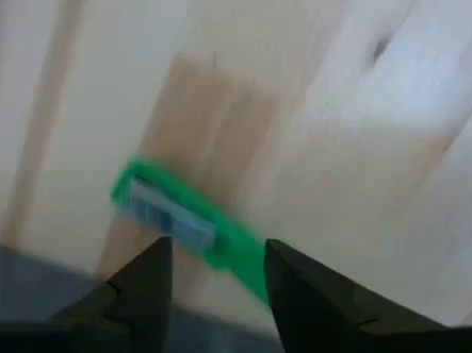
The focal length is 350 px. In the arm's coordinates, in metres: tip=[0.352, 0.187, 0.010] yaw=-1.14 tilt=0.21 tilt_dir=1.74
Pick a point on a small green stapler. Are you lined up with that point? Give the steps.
Small green stapler: pixel (185, 223)
Going straight down, the gripper lands at: (224, 237)
Offset right in the image ≈ -0.012 m
Offset up in the image ≈ 0.007 m
Image right, in the arm's axes = (cos(yaw), sin(yaw)) = (cos(-1.14), sin(-1.14)) = (0.418, -0.909)
Image up, in the arm's axes = (-sin(yaw), cos(yaw)) = (0.909, 0.418)
Move = offset right × image right + offset up × image up = -0.012 × (0.418, -0.909) + 0.007 × (0.909, 0.418) = (0.001, 0.014) m
Target = tip + move = (0.352, 0.187) + (0.001, 0.014) = (0.353, 0.201) m
Distance to move = √(0.001² + 0.014²) = 0.014 m
Lined up (within 0.02 m)? 0.014 < 0.02, so yes
